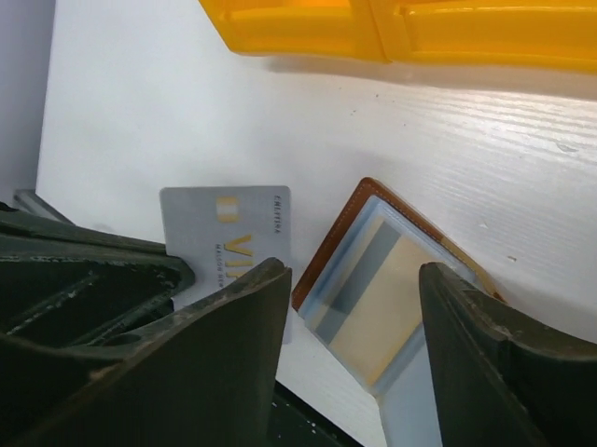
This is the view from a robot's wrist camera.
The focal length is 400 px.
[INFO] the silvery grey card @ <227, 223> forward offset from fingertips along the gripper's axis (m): 0.031
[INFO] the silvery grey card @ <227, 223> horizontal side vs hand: left
